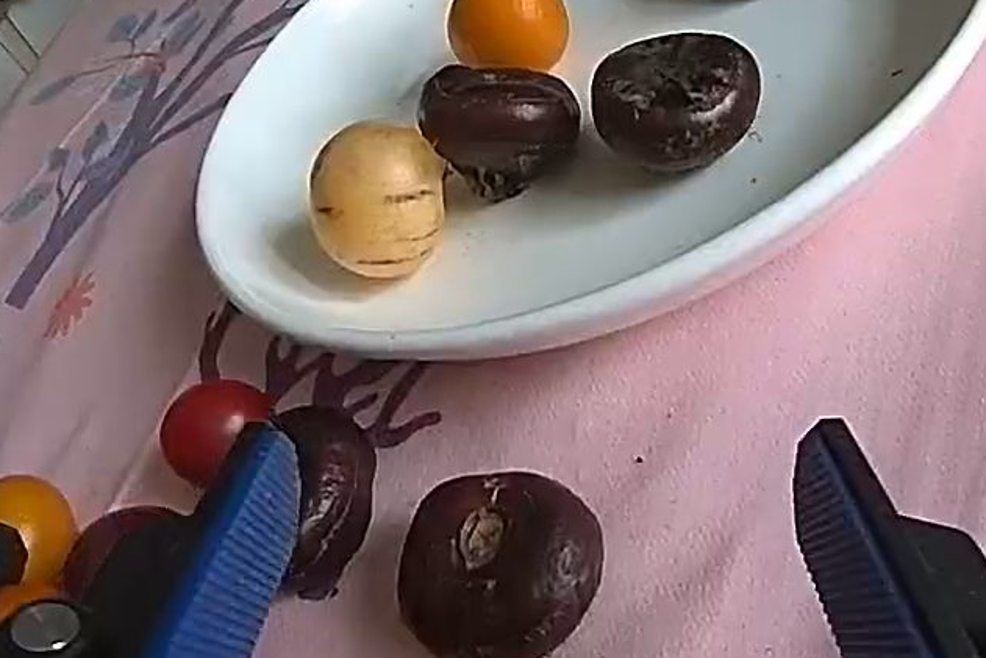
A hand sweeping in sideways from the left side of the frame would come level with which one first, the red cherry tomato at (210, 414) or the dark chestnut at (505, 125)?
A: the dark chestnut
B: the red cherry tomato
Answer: B
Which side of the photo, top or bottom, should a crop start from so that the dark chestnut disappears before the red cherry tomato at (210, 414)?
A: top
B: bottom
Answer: A
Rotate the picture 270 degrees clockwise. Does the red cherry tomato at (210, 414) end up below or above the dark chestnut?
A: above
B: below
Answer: B
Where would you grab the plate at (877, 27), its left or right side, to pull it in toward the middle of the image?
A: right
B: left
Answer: B
